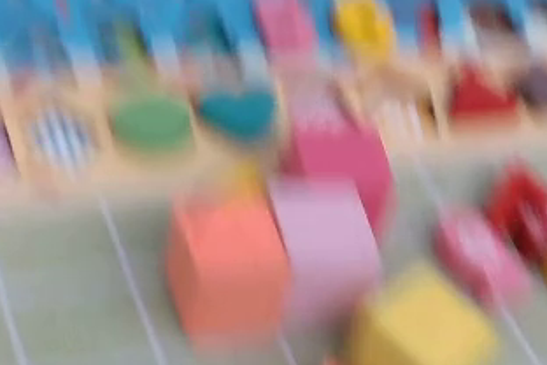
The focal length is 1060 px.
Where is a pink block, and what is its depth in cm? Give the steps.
Position in the image: (319, 214)
Endpoints: (319, 180), (336, 318)
Size in pixels = √((336 - 319)² + (318 - 180)²) = 139 px
Physical size ≈ 5.1 cm
Depth = focal length × physical size / size in pixels = 1060 × 5.1 / 139 = 38.9 cm
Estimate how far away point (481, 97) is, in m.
0.489
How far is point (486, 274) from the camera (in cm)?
41.4
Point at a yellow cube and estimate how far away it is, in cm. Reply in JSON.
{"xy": [421, 343], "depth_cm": 35.9}
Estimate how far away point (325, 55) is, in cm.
48.7
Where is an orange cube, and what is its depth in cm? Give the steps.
Position in the image: (227, 258)
Endpoints: (228, 195), (228, 339)
Size in pixels = 339 - 195 = 144 px
Physical size ≈ 5.2 cm
Depth = focal length × physical size / size in pixels = 1060 × 5.2 / 144 = 38.3 cm
